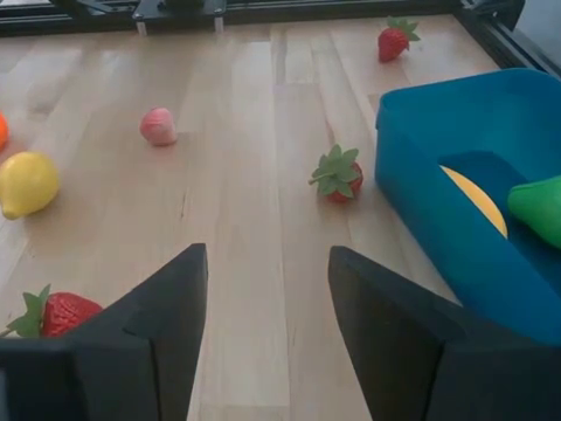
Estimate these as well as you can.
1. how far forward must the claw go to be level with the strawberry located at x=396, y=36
roughly 35.5 centimetres
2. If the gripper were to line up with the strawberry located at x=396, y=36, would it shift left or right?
right
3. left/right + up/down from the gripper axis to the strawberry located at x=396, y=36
right: 17.0 centimetres and up: 8.6 centimetres
